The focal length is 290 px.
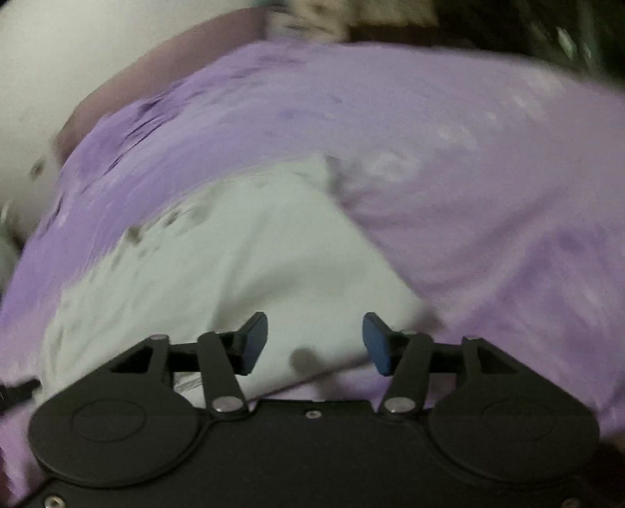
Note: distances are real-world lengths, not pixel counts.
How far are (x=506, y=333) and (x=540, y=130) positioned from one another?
0.965 ft

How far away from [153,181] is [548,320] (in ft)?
2.478

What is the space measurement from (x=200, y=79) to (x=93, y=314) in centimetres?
146.9

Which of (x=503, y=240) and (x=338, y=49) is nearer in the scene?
(x=503, y=240)

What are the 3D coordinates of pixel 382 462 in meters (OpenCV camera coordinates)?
(0.012, 0.038, 0.042)

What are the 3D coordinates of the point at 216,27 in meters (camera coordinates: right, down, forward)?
(-0.683, -1.537, 1.440)

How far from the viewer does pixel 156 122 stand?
126.2 centimetres

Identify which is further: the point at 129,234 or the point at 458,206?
the point at 129,234

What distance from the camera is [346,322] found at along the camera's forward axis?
191 mm

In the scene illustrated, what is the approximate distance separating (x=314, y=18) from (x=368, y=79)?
4.494ft

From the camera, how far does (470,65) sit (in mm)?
483

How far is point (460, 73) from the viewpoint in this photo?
0.467 meters

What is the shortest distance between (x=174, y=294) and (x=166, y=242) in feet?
0.399

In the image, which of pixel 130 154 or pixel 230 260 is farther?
pixel 130 154

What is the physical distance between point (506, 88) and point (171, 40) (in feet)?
6.759

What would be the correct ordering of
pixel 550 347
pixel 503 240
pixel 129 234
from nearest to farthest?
pixel 550 347
pixel 503 240
pixel 129 234

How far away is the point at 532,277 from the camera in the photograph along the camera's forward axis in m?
0.160

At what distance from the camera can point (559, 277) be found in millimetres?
150

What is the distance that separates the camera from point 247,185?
40.4 cm

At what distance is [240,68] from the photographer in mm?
1278

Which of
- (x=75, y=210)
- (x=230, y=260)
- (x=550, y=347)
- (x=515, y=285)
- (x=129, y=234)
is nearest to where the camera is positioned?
(x=550, y=347)

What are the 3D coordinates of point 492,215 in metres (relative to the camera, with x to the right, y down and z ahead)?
(0.152, -0.033, 0.217)

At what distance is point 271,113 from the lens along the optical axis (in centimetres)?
62.9
